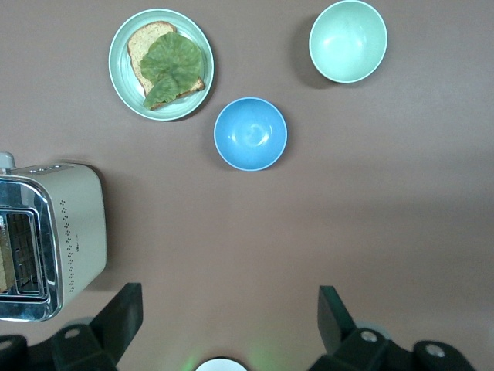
How long would a straight line from the blue bowl located at (251,133) to the green bowl located at (349,34) be? -> Close to 25.9 cm.
Looking at the picture, what's the actual width of the blue bowl located at (251,133)? -> About 13.6 cm, judging by the image.
Tell me the distance from the camera to the green bowl located at (349,34). -> It's 55.5 cm away.
what depth is the blue bowl located at (251,133) at -> 59.6 cm from the camera.
